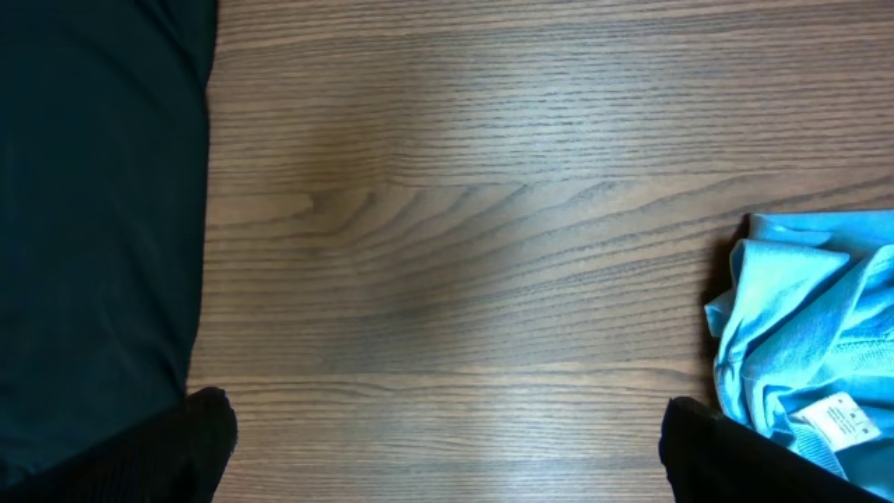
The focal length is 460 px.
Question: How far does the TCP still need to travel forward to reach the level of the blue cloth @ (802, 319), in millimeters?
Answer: Around 153 mm.

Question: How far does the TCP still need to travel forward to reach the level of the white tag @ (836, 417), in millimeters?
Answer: Around 143 mm.

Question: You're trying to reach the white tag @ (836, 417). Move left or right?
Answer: Right.

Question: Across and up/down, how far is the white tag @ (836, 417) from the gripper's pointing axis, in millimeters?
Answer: 250 mm to the right; 150 mm down.

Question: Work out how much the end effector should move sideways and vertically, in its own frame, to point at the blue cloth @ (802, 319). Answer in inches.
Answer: 8.3 in to the right; 3.2 in down.

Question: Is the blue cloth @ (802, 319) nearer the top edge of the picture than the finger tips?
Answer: Yes.

